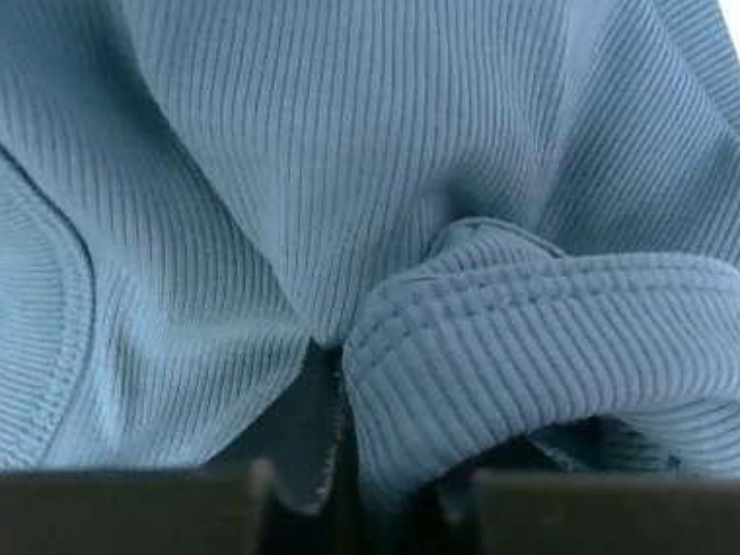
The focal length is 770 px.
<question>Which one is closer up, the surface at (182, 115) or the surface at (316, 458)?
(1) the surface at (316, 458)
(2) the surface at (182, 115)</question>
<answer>(1) the surface at (316, 458)</answer>
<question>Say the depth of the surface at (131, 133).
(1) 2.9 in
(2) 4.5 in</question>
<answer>(2) 4.5 in</answer>
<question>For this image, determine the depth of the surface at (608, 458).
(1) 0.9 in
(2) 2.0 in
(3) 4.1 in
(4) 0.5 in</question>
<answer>(3) 4.1 in</answer>
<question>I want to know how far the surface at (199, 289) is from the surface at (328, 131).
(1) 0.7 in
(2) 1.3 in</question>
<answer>(2) 1.3 in</answer>
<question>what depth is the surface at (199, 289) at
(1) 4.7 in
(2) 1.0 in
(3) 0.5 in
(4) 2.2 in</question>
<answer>(1) 4.7 in</answer>
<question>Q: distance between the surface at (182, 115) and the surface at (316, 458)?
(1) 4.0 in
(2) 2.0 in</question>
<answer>(2) 2.0 in</answer>
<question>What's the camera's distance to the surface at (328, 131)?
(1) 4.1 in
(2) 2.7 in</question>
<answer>(1) 4.1 in</answer>
